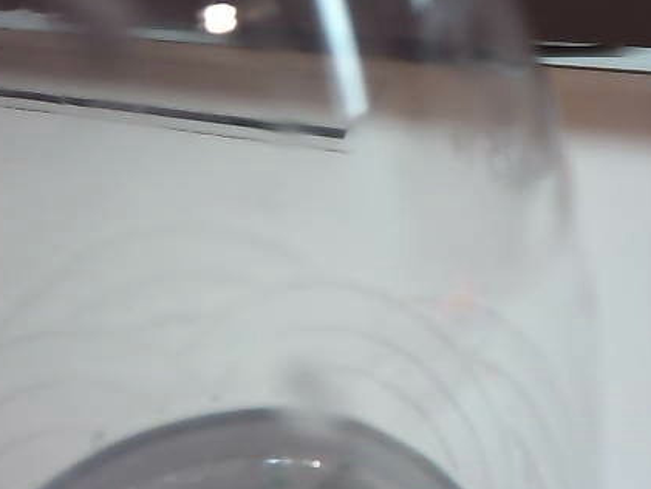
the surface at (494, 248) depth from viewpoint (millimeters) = 339
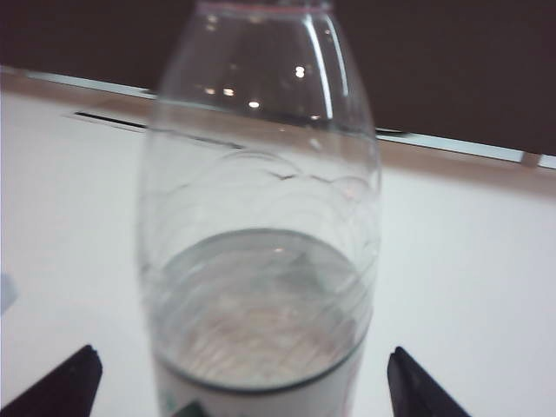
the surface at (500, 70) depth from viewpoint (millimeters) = 493
